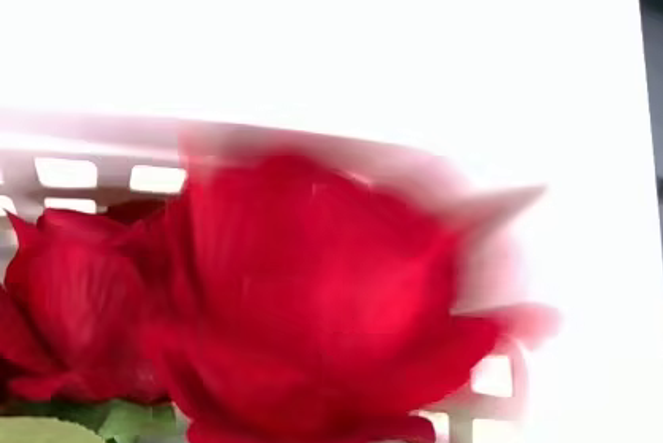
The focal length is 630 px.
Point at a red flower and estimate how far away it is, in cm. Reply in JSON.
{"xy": [70, 305], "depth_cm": 17.1}
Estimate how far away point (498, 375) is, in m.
0.229
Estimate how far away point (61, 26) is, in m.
0.246
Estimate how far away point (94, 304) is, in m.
0.172
